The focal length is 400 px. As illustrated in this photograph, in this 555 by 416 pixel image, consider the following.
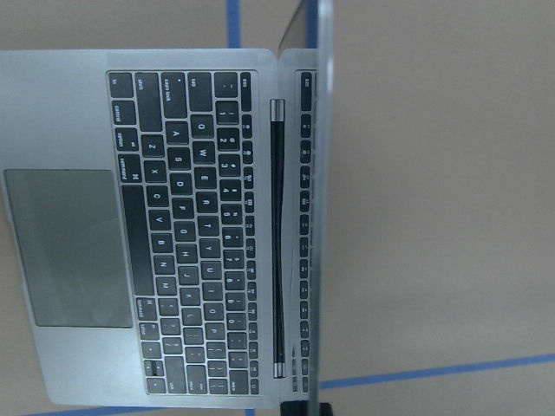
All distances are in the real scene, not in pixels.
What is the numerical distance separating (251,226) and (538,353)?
35.9 centimetres

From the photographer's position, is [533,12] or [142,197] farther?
[533,12]

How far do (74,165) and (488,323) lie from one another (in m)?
0.41

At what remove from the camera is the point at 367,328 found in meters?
0.40

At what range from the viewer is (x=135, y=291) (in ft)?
1.08

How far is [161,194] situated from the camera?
298 millimetres

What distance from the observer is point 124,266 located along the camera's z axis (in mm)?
321

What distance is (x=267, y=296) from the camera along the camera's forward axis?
0.33 meters

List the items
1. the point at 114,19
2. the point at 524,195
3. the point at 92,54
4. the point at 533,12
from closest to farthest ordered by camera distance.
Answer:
1. the point at 92,54
2. the point at 114,19
3. the point at 533,12
4. the point at 524,195

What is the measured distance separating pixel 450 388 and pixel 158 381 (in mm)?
306

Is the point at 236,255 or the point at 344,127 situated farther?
the point at 344,127

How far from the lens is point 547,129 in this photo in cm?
36.1

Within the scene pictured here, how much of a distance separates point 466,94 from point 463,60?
0.03m

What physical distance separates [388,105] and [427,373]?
283 millimetres

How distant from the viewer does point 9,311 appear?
0.34 m

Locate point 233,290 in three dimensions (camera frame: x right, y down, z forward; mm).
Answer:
(-35, 65, 324)

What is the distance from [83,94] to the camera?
278 mm

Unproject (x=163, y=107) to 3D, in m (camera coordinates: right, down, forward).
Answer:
(-0.079, -0.071, 0.279)

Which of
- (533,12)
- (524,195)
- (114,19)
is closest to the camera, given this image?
(114,19)

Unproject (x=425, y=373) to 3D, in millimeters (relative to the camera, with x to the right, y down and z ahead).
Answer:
(157, 173, 426)

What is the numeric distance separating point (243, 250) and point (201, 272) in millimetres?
39

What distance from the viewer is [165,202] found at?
11.82 inches

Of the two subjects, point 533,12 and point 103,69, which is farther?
point 533,12
